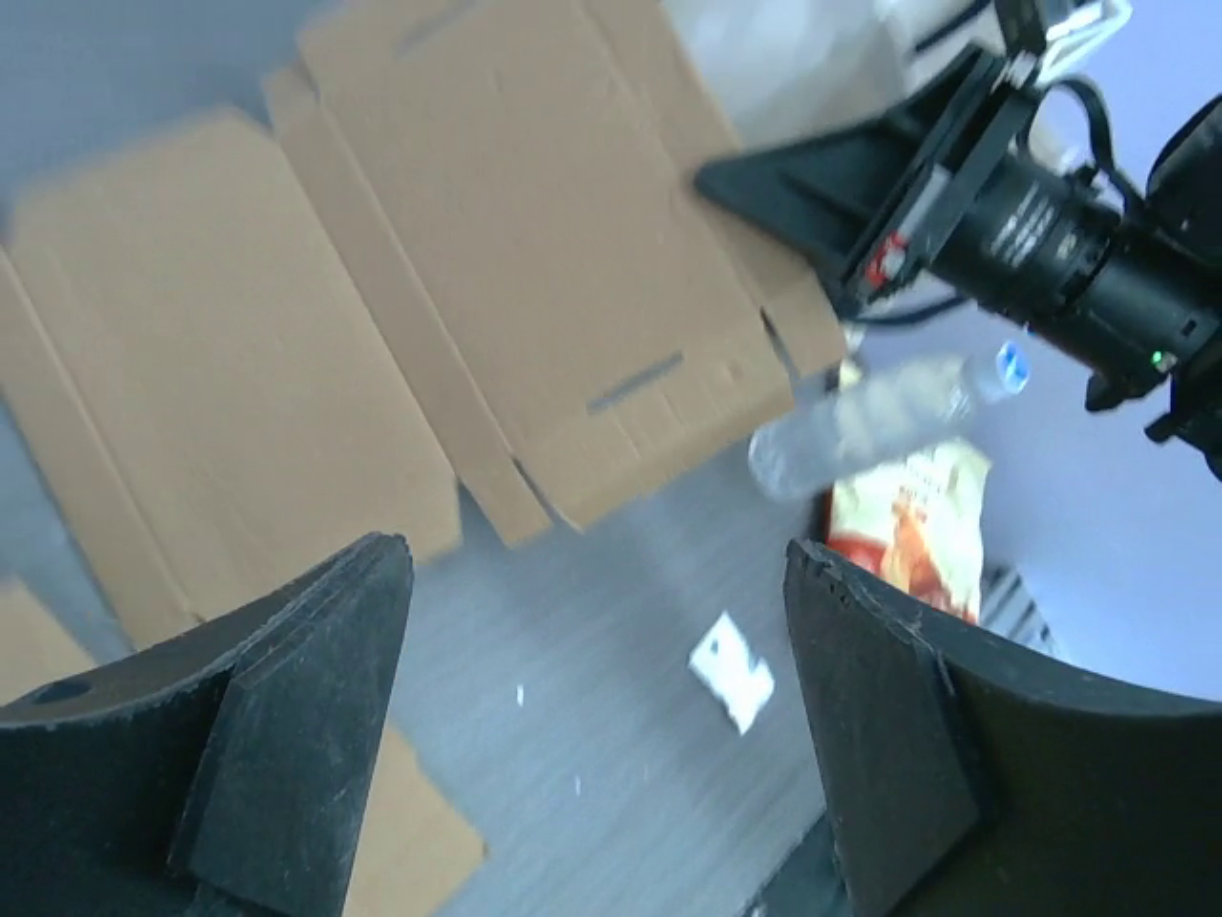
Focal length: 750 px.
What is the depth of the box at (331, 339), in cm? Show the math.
Real size ≈ 34.2 cm
Edge pixels: (53, 492), (723, 126)
Size in the image = √((723 - 53)² + (492 - 126)²) = 763 px
Distance = focal length · real size / size in the image = 750 · 34.2 / 763 = 33.6 cm
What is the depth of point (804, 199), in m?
0.313
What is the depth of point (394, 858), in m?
0.357
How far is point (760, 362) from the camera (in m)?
0.333
